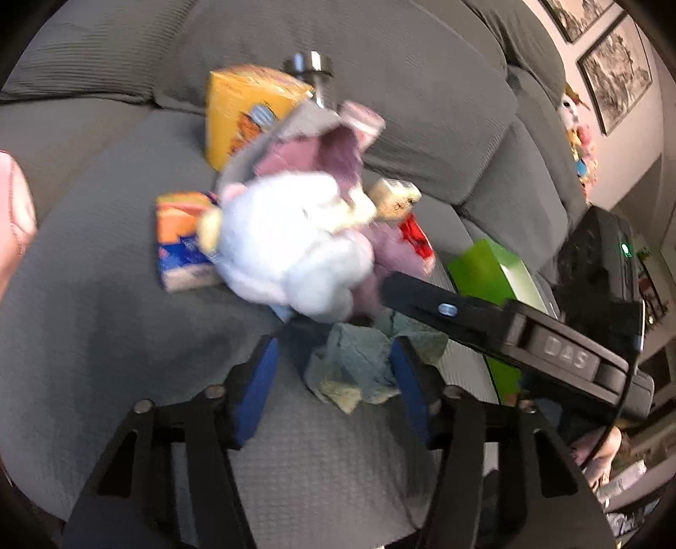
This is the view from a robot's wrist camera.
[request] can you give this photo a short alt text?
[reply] a robot gripper reaches toward a pile of soft toys, packets and cloth on a grey sofa.
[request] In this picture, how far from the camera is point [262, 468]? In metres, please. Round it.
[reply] 0.12
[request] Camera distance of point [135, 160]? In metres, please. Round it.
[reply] 0.20
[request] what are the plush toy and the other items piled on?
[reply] a dark grey couch
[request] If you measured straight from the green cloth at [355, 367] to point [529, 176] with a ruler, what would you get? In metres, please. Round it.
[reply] 0.73
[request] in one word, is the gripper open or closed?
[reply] open
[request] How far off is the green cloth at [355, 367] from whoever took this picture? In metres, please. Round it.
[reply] 0.13
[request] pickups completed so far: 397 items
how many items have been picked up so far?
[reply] 397 items
